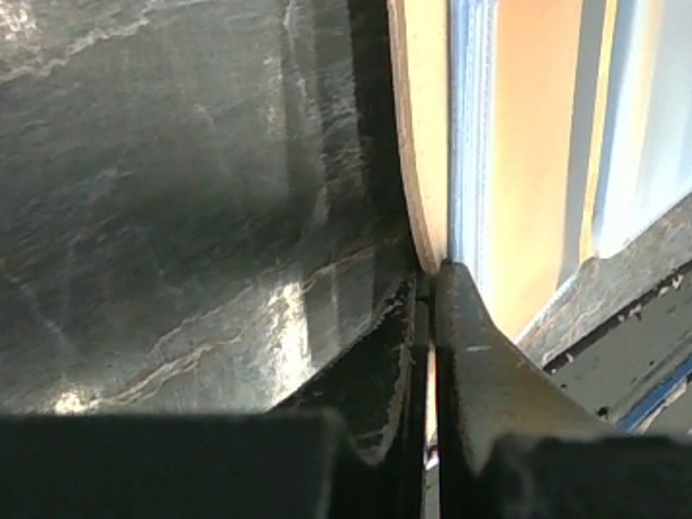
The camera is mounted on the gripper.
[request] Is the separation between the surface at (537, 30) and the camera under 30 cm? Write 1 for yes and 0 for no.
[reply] 1
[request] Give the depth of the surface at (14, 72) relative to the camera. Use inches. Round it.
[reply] roughly 4 in
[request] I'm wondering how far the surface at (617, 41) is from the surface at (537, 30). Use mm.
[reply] roughly 39 mm
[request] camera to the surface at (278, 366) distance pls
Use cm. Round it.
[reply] roughly 15 cm
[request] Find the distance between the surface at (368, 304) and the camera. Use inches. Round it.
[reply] roughly 6 in
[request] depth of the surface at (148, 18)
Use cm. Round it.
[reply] roughly 10 cm
